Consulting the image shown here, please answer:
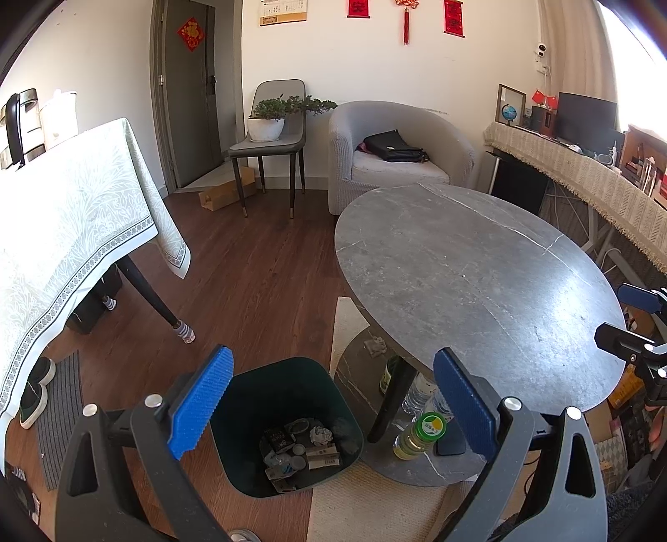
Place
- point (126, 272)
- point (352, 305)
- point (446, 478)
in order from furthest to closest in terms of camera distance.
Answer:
point (352, 305) > point (126, 272) > point (446, 478)

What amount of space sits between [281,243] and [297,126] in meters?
0.773

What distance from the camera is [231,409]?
16.49 inches

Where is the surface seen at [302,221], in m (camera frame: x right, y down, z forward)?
(-0.158, -0.310, 1.415)

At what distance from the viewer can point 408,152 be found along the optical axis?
1178mm

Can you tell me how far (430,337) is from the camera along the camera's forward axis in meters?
0.190

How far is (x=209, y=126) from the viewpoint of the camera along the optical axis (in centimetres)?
214.5

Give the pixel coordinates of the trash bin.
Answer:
(249, 383)

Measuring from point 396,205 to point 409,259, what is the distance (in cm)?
14.4

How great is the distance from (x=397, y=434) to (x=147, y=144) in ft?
7.939

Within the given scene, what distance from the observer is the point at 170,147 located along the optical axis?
1734 mm

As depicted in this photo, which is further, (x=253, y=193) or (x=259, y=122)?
(x=253, y=193)

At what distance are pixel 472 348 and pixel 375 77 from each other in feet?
5.566

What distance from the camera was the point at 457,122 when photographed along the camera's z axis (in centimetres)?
134.6

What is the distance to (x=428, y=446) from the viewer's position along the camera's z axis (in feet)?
1.080

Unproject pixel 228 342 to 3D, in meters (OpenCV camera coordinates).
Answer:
(-0.338, 0.220, 0.781)

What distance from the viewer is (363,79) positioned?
1.260 meters

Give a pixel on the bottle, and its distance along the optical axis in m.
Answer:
(420, 436), 0.315 m

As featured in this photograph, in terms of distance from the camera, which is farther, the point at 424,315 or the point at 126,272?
the point at 126,272
